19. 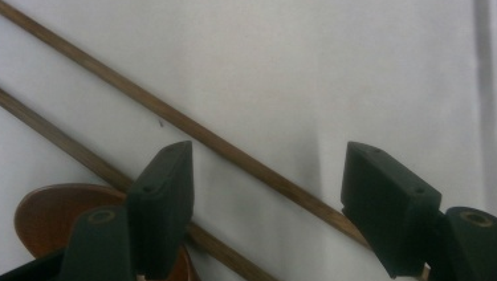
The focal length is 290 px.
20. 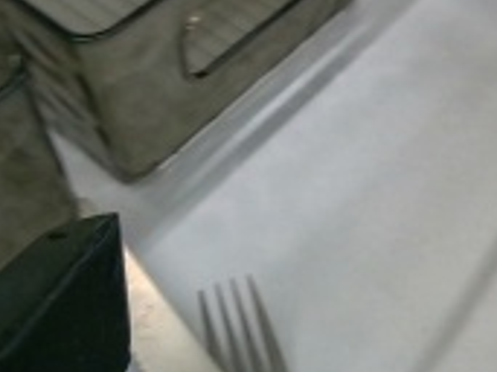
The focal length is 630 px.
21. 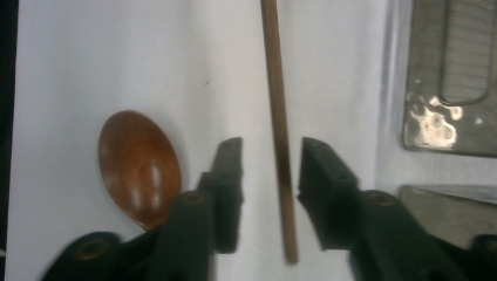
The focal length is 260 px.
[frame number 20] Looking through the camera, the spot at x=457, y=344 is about 211 millimeters away.
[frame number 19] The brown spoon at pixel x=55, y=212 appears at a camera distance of 86 millimeters.
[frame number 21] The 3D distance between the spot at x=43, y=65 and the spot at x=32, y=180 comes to 64 millimeters.
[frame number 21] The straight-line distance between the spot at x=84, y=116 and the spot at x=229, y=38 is 100 millimeters.
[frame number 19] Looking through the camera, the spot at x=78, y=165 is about 113 millimeters away.
